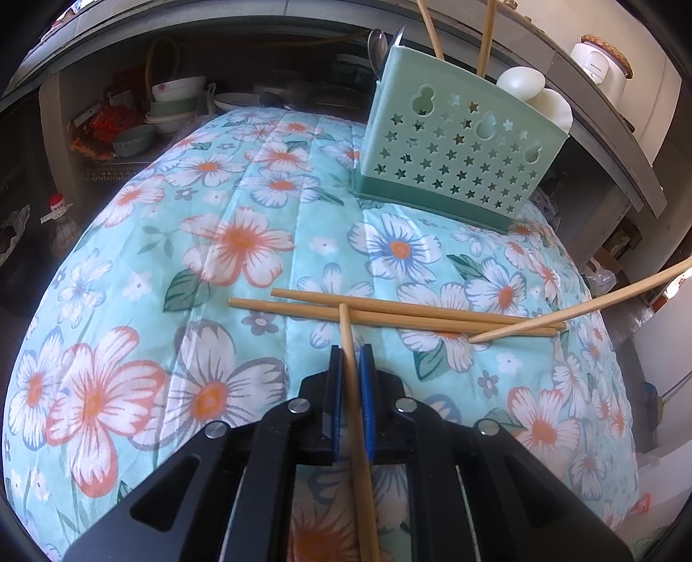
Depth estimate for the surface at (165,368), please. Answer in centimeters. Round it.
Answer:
9 cm
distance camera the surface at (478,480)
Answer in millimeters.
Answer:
52 mm
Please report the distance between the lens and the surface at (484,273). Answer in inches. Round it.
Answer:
7 in
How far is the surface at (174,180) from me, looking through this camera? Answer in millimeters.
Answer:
161 mm
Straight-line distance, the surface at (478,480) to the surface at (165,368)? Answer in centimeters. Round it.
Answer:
12 cm
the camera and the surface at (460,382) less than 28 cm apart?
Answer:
yes
